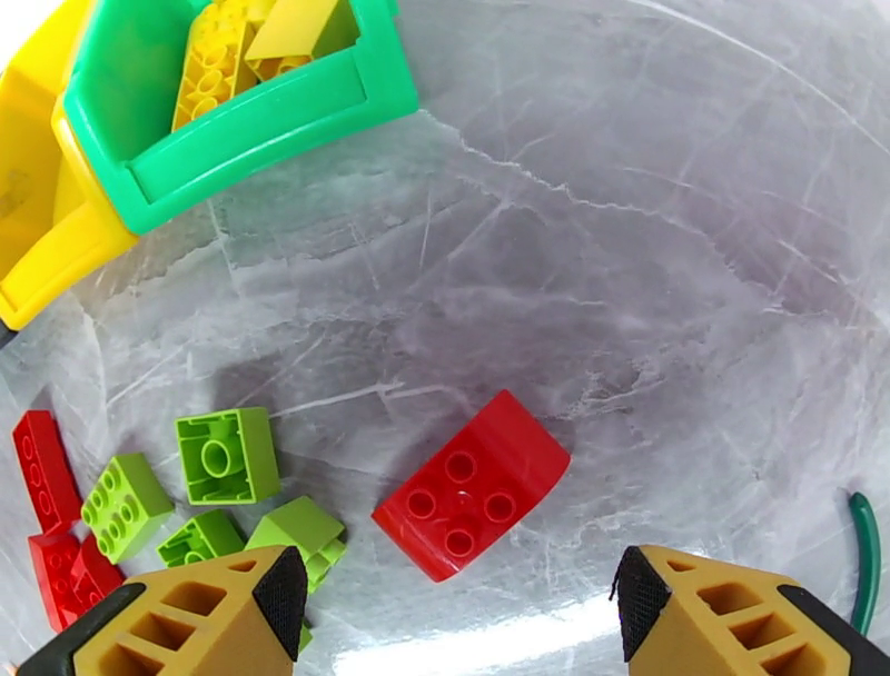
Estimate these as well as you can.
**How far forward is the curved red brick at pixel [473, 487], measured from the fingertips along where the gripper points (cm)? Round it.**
I'd say 4 centimetres.

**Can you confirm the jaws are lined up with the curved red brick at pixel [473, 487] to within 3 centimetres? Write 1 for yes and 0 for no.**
1

